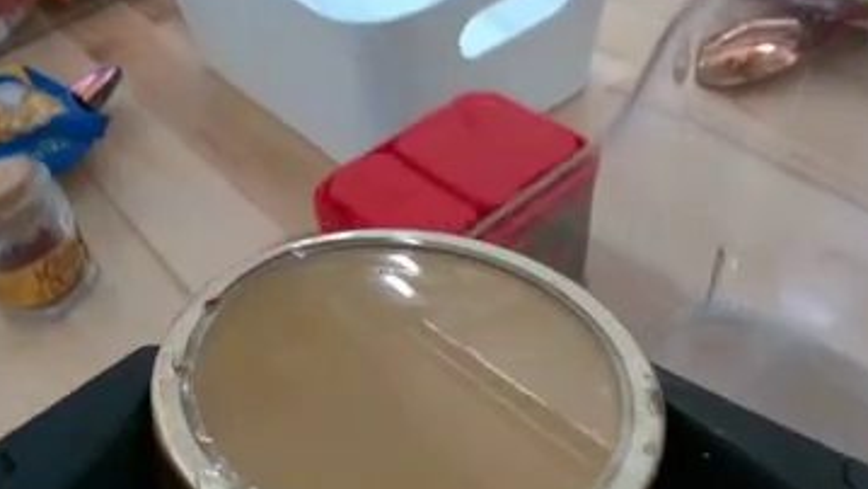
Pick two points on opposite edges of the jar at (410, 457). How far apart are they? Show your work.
Real size ≈ 5.1 cm
Edge pixels: (163, 457), (658, 457)
Apparent size = 658 - 163 = 495 px
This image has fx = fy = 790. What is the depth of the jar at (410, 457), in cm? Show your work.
Depth = focal length · real size / apparent size = 790 · 5.1 / 495 = 8.1 cm
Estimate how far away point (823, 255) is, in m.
0.268
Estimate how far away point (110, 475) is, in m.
0.076
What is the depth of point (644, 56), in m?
0.365
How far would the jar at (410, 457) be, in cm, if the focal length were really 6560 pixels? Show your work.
Depth = focal length · real size / apparent size = 6560 · 5.1 / 495 = 67.6 cm
